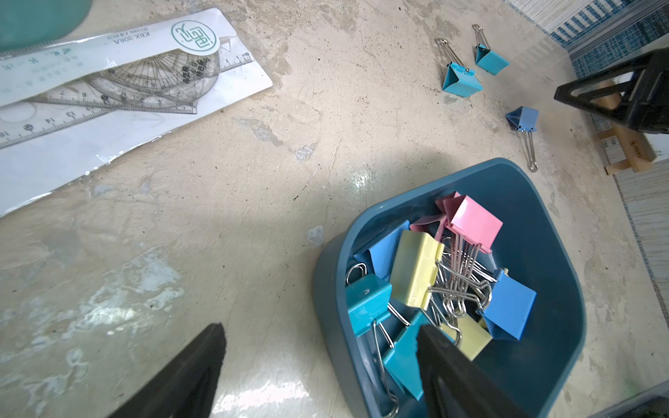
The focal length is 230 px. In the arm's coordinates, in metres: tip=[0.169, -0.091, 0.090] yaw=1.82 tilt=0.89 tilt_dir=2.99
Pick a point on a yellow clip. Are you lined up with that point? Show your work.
Yellow clip: pixel (419, 248)
Spot straight below the gripper: (280, 317)
Offset right in the image ~ 0.093 m
Offset up in the image ~ 0.044 m
Image right, in the arm's axes = (cos(yaw), sin(yaw)) = (cos(1.82), sin(1.82)) = (-0.247, 0.969)
Image up, in the arm's axes = (-sin(yaw), cos(yaw)) = (-0.969, -0.247)
Move = offset right * image right + offset up * image up = 0.093 * (-0.247, 0.969) + 0.044 * (-0.969, -0.247) = (-0.066, 0.079) m
New position = tip + move = (0.169, -0.091) + (-0.066, 0.079) = (0.103, -0.012) m
Distance to move = sqrt((-0.066)**2 + 0.079**2) = 0.103 m
Lined up (within 0.02 m)? 0.103 >= 0.02, so no
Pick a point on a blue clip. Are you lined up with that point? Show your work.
Blue clip: pixel (505, 315)
Spot straight below the gripper: (280, 317)
Offset right in the image ~ 0.191 m
Offset up in the image ~ -0.004 m
Image right, in the arm's axes = (cos(yaw), sin(yaw)) = (cos(1.82), sin(1.82)) = (-0.247, 0.969)
Image up, in the arm's axes = (-sin(yaw), cos(yaw)) = (-0.969, -0.247)
Move = offset right * image right + offset up * image up = 0.191 * (-0.247, 0.969) + (-0.004) * (-0.969, -0.247) = (-0.043, 0.186) m
New position = tip + move = (0.169, -0.091) + (-0.043, 0.186) = (0.126, 0.095) m
Distance to move = sqrt((-0.043)**2 + 0.186**2) = 0.191 m
Lined up (within 0.02 m)? 0.191 >= 0.02, so no
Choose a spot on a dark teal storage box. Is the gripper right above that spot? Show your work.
Dark teal storage box: pixel (528, 366)
Spot straight below the gripper: (280, 317)
Offset right in the image ~ 0.192 m
Offset up in the image ~ -0.039 m
Image right, in the arm's axes = (cos(yaw), sin(yaw)) = (cos(1.82), sin(1.82)) = (-0.247, 0.969)
Image up, in the arm's axes = (-sin(yaw), cos(yaw)) = (-0.969, -0.247)
Move = offset right * image right + offset up * image up = 0.192 * (-0.247, 0.969) + (-0.039) * (-0.969, -0.247) = (-0.010, 0.196) m
New position = tip + move = (0.169, -0.091) + (-0.010, 0.196) = (0.159, 0.105) m
Distance to move = sqrt((-0.010)**2 + 0.196**2) = 0.196 m
Lined up (within 0.02 m)? 0.196 >= 0.02, so no
